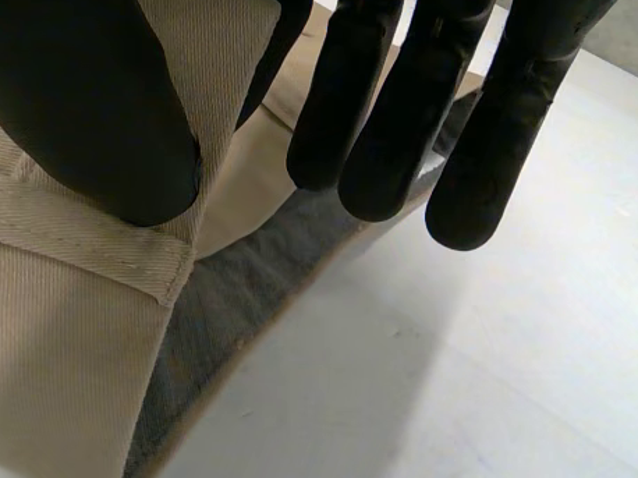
I need the actual distance from the spot at pixel [305, 278] to the spot at pixel [556, 410], not the on-screen one. Tell me briefly.
Answer: Looks like 0.095 meters.
Less than 0.12 meters from the camera: is that where the spot at pixel [362, 245] is?
Answer: No.
What's the range from the camera to the spot at pixel [556, 410]? Tell me briefly.
Answer: That's 0.187 meters.
